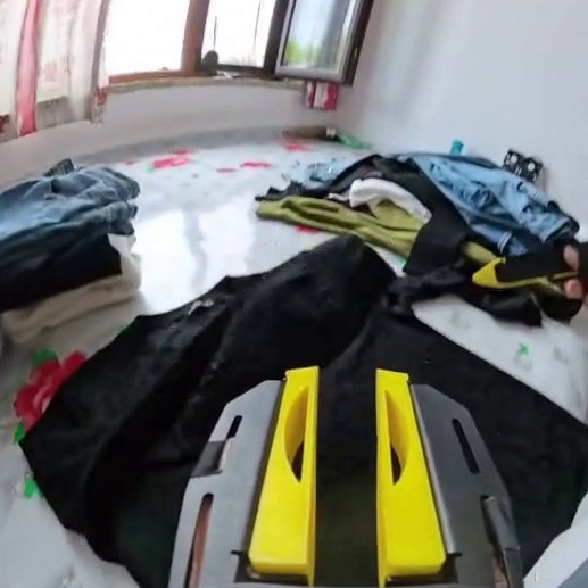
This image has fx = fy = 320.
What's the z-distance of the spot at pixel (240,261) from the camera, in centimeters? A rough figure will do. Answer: 66 centimeters
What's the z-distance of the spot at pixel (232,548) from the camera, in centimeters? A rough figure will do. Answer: 5 centimeters
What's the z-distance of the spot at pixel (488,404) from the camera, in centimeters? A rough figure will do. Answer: 36 centimeters
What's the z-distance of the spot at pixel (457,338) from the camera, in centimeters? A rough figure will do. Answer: 49 centimeters
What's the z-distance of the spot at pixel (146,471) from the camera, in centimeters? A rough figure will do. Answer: 28 centimeters
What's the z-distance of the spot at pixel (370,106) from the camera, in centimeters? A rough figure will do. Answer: 203 centimeters
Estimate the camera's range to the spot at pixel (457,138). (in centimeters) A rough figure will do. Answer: 167 centimeters
